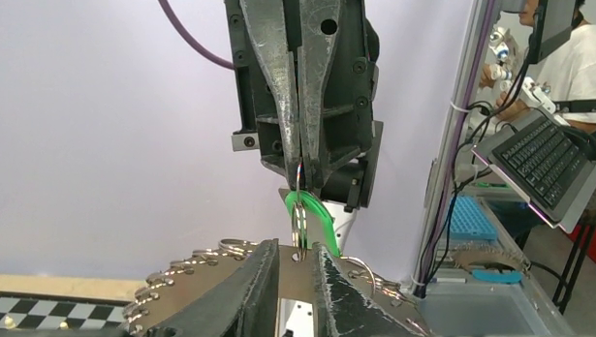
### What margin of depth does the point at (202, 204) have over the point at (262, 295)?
0.743 m

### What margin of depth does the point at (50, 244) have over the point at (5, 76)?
0.138 m

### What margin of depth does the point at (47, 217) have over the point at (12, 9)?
0.158 m

